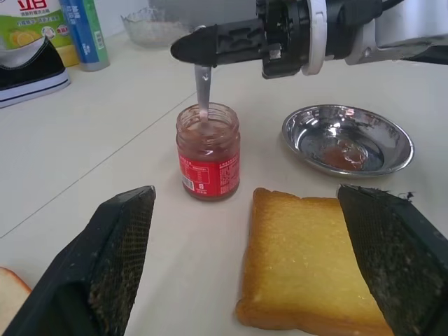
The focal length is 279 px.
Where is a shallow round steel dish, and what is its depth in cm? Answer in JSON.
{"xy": [347, 136], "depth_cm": 33.1}
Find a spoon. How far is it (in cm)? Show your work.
Position in the image: (202, 89)
Opposite edges: (203, 66), (203, 122)
Size in pixels = 122 - 66 = 56 px
Real size ≈ 4.6 cm
Distance from the camera = focal length * real size / size in pixels = 279 * 4.6 / 56 = 22.9 cm
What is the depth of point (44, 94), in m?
0.465
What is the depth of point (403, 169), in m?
0.293
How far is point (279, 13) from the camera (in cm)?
19.3
